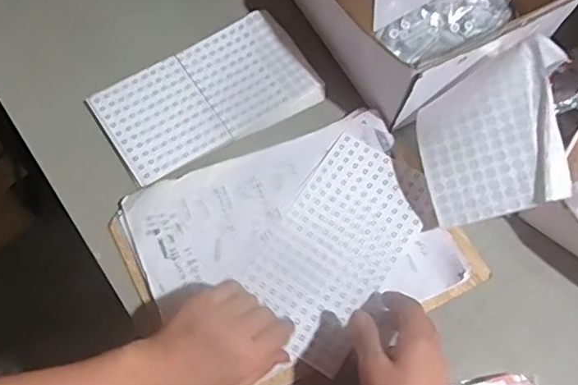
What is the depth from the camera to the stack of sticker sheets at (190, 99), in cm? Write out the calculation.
Opposite edges: (113, 147), (298, 51)
Real size parallel to the image plane ~ 22.9 cm
Size in pixels = sqrt((298 - 113)**2 + (147 - 51)**2) = 208 px
Focal length ~ 550 px
Distance = focal length * real size / size in pixels = 550 * 22.9 / 208 = 60.6 cm
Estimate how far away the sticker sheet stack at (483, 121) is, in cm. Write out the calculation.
Opposite edges: (549, 39), (442, 227)
Real size parallel to the image plane ~ 20.6 cm
Size in pixels = sqrt((549 - 442)**2 + (227 - 39)**2) = 216 px
Distance = focal length * real size / size in pixels = 550 * 20.6 / 216 = 52.5 cm
